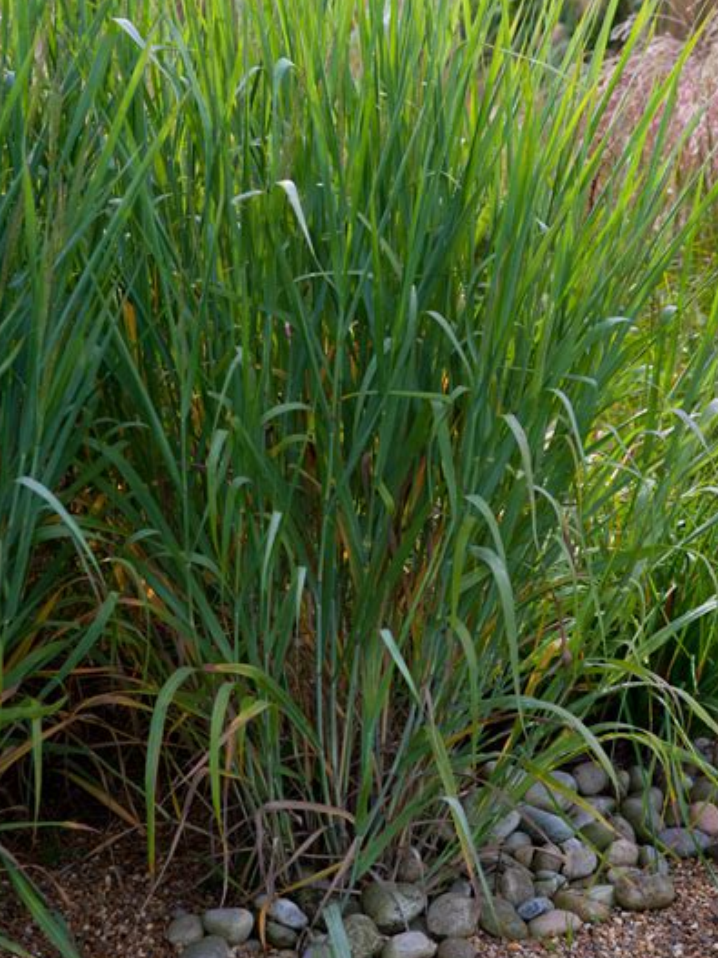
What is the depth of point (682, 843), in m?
2.494
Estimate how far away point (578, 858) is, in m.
2.348
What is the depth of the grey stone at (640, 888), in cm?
231.1
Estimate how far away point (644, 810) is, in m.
2.510
